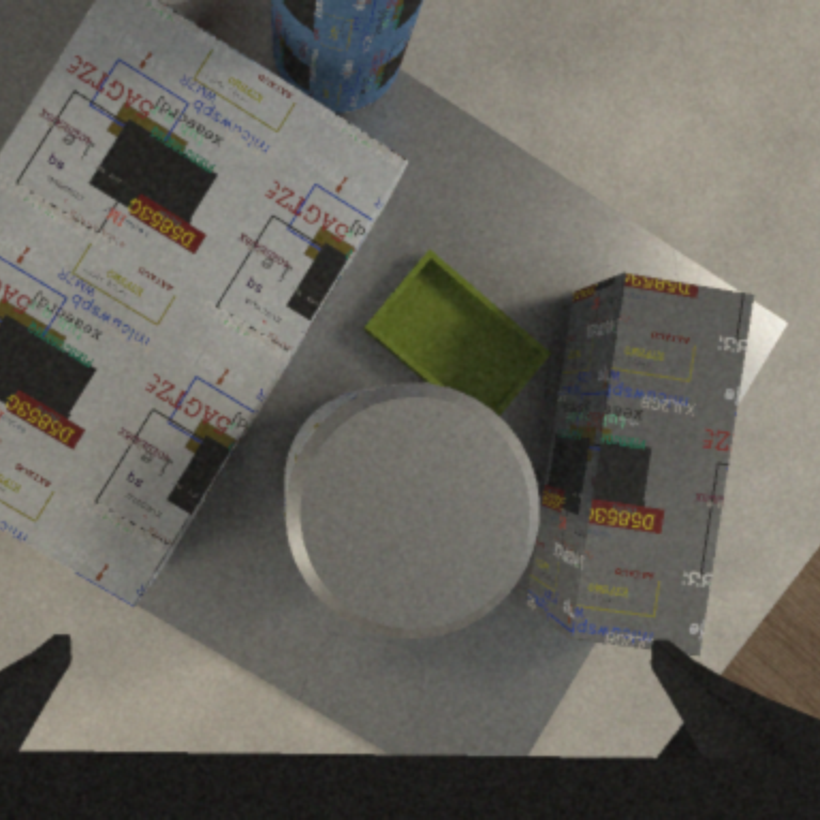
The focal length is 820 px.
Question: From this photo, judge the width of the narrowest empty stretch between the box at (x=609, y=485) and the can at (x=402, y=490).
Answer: around 3.5 centimeters

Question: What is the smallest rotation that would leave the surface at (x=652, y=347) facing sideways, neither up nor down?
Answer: around 90°

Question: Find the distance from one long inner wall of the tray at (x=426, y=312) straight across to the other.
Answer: around 3.6 centimeters

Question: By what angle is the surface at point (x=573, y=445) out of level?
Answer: around 90°

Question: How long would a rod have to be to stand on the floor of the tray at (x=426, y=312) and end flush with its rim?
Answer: around 0.8 centimeters

